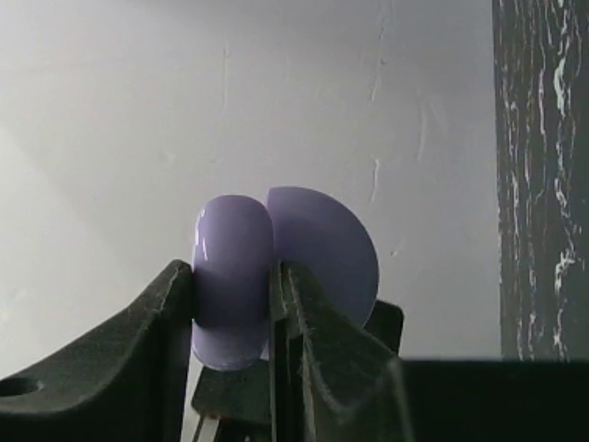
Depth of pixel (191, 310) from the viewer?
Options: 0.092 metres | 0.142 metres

0.142 metres

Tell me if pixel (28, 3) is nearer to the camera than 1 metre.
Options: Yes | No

Yes

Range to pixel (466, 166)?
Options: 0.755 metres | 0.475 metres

0.755 metres

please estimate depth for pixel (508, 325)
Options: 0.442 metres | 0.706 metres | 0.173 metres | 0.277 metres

0.706 metres

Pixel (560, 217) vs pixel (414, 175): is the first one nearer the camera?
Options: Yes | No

Yes

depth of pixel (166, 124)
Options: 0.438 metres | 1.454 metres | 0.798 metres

0.798 metres

